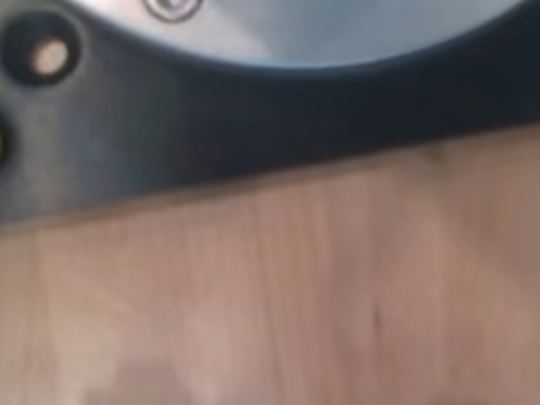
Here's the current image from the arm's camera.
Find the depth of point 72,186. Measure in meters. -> 0.179 m.
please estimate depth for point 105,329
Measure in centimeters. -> Approximately 18.2 cm.
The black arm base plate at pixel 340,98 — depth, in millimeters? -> I'd say 166 mm.
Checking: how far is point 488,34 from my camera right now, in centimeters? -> Close to 16.4 cm.
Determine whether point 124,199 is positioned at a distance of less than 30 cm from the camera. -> yes
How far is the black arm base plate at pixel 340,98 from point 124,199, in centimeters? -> Best guess: 3.8 cm.
